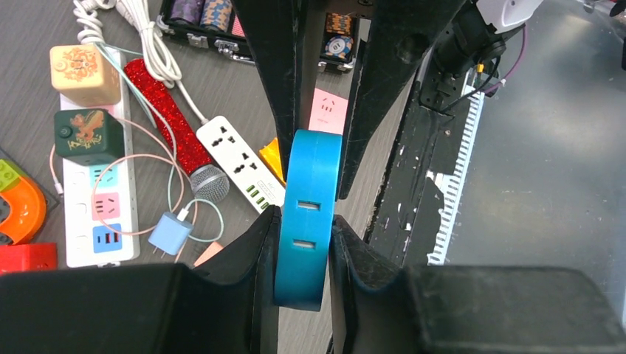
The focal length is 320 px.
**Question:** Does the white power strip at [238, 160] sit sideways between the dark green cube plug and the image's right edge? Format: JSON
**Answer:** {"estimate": "yes"}

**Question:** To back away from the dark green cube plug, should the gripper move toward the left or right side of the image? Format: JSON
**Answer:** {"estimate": "right"}

